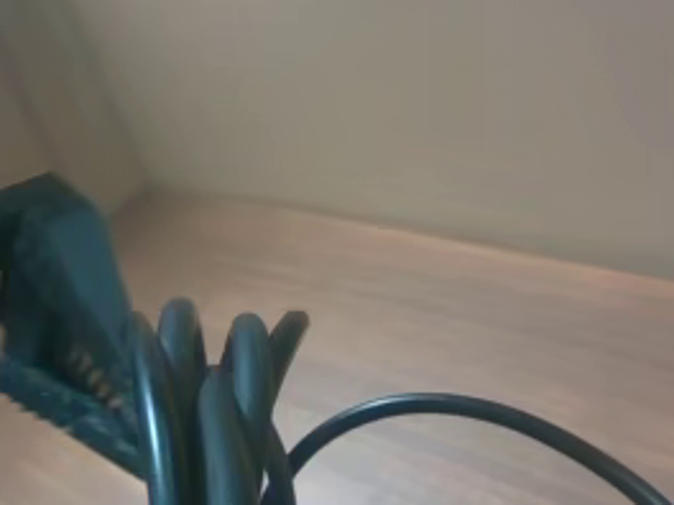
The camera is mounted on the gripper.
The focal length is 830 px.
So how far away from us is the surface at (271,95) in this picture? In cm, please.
It's about 88.0 centimeters away.
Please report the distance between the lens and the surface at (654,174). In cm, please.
About 66.8 centimeters from the camera.
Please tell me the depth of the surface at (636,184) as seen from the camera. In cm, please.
Looks like 68.3 centimeters.
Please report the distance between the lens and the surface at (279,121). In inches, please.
About 35.3 inches from the camera.
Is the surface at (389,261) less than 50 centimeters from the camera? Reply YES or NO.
NO
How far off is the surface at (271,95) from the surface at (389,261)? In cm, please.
Somewhere around 21.7 centimeters.
